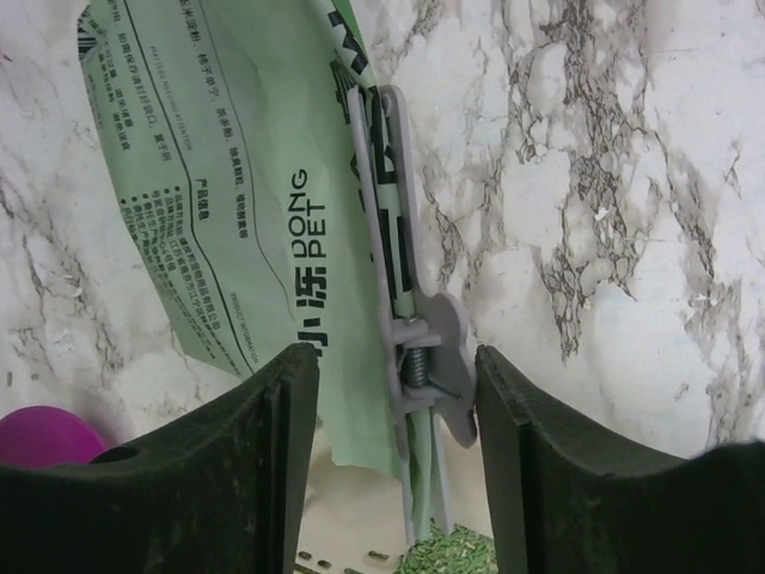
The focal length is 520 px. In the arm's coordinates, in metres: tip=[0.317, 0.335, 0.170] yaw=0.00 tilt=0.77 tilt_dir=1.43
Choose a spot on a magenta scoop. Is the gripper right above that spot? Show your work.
Magenta scoop: at (40, 437)
Spot straight below the gripper: (396, 356)
Gap right in the image ≈ -0.169 m
Gap up in the image ≈ -0.065 m
Image right, in the arm's axes = (cos(yaw), sin(yaw)) = (cos(0.00), sin(0.00)) = (1.000, 0.000)
Image up, in the arm's axes = (-sin(yaw), cos(yaw)) = (0.000, 1.000)
Move = gap right × image right + gap up × image up = -0.169 × (1.000, 0.000) + (-0.065) × (0.000, 1.000) = (-0.169, -0.065) m
Target = tip + move = (0.317, 0.335) + (-0.169, -0.065) = (0.148, 0.270) m
Length of the move = √((-0.169)² + (-0.065)²) = 0.181 m
Lined up (within 0.02 m)? 0.181 ≥ 0.02, so no
